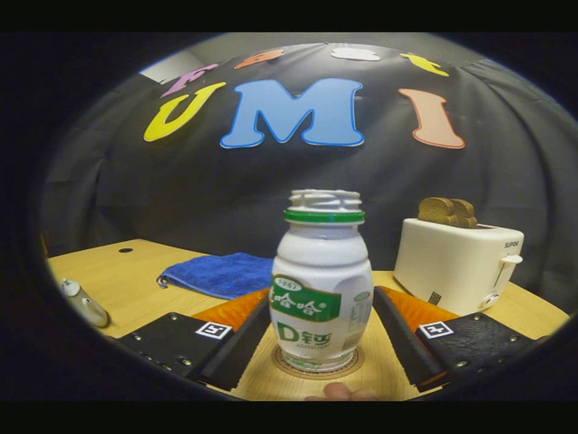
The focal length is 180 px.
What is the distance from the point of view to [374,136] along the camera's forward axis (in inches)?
13.44

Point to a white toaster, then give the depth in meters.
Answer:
(457, 264), 0.145 meters

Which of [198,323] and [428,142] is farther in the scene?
[428,142]

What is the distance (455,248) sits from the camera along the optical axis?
158 millimetres

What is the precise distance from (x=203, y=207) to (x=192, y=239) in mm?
124

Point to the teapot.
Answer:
[83,299]

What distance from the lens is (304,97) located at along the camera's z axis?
0.362 m

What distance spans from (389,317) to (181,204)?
0.585 m

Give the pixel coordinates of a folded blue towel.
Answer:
(223, 274)

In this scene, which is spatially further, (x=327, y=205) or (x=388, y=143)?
(x=388, y=143)

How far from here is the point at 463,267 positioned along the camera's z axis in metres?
0.134

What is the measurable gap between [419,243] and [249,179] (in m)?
0.394

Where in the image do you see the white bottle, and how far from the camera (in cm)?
(321, 284), 7.8 cm

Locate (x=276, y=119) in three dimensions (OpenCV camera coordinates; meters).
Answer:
(-0.041, -0.277, 0.386)

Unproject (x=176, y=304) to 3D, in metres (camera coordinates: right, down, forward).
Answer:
(-0.180, 0.141, 0.199)

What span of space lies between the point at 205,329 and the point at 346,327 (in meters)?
0.079

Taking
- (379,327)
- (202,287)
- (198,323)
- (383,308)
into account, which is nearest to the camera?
(198,323)

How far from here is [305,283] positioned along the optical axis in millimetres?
81

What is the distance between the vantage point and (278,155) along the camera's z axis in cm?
39.8

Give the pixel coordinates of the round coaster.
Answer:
[282,363]

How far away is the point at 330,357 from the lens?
86mm

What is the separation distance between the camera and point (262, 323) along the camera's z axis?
0.099 metres
